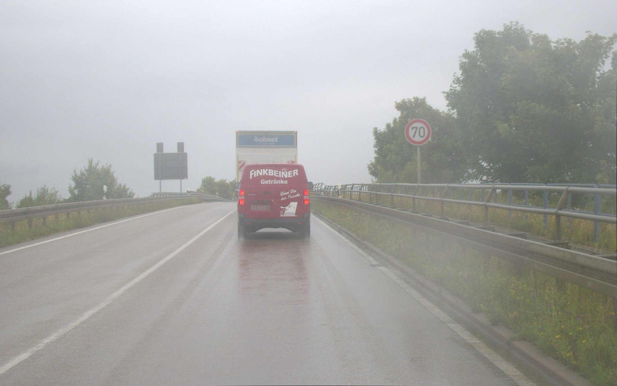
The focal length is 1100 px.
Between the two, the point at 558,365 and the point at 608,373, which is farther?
the point at 558,365

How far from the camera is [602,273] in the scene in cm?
955

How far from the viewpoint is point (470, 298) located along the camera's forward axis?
42.8 ft

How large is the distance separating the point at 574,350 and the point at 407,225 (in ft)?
53.0

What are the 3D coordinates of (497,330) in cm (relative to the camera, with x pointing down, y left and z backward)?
(136, -185, -1068)

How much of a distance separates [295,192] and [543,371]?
18.5 metres

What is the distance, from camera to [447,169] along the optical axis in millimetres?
60470

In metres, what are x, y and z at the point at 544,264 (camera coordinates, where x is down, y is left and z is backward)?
(0.78, -2.50, -11.57)

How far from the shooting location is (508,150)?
4181 cm

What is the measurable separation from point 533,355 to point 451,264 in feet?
22.4

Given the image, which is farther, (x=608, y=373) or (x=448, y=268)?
(x=448, y=268)

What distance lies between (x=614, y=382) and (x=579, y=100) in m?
24.9

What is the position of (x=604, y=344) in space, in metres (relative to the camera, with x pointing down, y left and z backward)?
(1.17, -2.26, -8.35)

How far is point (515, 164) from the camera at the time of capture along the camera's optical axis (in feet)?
138

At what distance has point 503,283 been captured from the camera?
11951 millimetres

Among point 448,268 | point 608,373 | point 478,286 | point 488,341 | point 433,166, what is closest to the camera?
point 608,373

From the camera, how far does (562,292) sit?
11.8m

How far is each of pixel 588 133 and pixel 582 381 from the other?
24.7 metres

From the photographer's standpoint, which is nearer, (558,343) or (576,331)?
(558,343)

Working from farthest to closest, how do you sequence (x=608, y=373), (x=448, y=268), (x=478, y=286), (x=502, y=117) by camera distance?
(x=502, y=117)
(x=448, y=268)
(x=478, y=286)
(x=608, y=373)

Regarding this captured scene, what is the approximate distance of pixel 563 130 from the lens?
32145 millimetres

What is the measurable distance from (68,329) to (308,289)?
16146mm

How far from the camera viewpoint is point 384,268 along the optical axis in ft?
60.5
